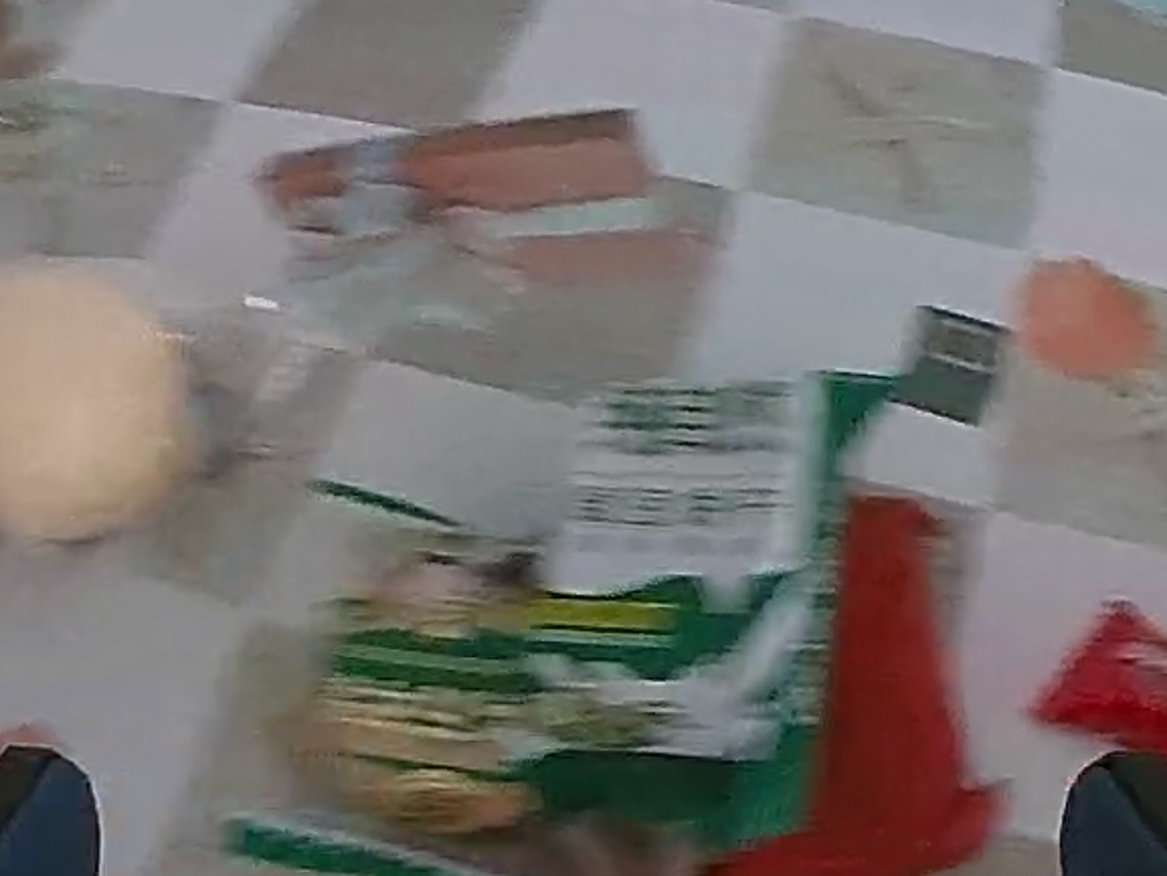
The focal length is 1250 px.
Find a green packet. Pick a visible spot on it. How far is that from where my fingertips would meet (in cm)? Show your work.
Where the fingertips would meet: at (569, 742), depth ≈ 13.1 cm
Green packet: at (638, 666), depth ≈ 18.1 cm
Ahead = object depth − fingertip depth = 18.1 − 13.1 = 5.0 cm
Right of the fingertips ≈ 1.0 cm
Down from the fingertips ≈ 0.2 cm
Distance = √(ahead² + right² + down²) = √(5.0² + 1.0² + 0.2²) = 5.1 cm
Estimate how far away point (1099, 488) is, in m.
0.23
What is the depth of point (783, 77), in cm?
29.4
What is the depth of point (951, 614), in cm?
22.6
